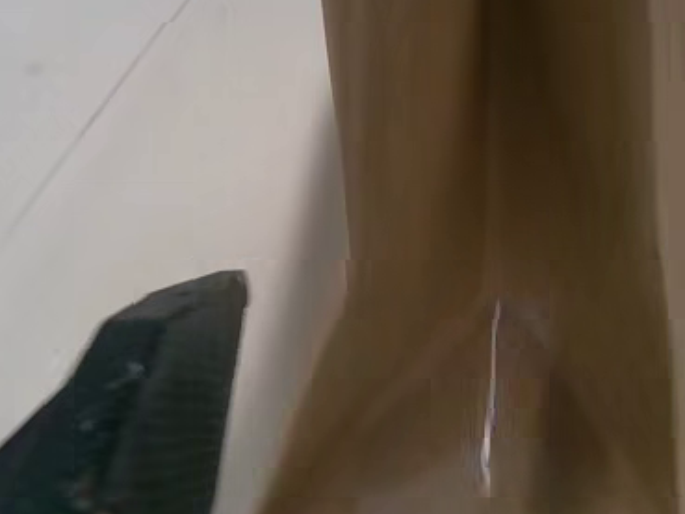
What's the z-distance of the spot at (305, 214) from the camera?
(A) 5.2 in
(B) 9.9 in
(B) 9.9 in
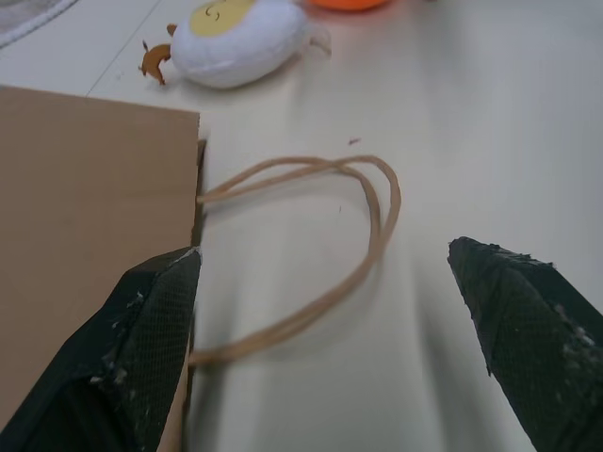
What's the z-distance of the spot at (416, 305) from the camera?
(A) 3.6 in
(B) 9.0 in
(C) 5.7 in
(C) 5.7 in
